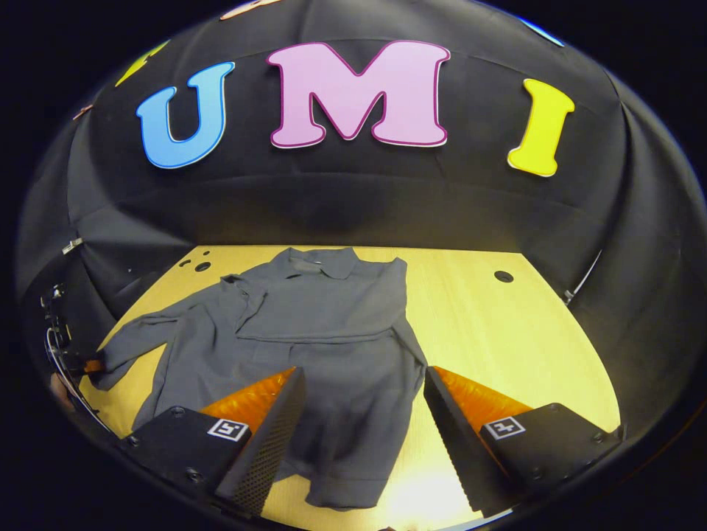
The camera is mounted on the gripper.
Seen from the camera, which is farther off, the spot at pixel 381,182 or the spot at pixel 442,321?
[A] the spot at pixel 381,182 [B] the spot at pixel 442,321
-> A
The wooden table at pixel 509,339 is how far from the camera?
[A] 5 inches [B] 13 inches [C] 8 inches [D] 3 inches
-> B
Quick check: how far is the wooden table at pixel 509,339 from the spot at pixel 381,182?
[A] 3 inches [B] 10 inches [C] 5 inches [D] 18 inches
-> D
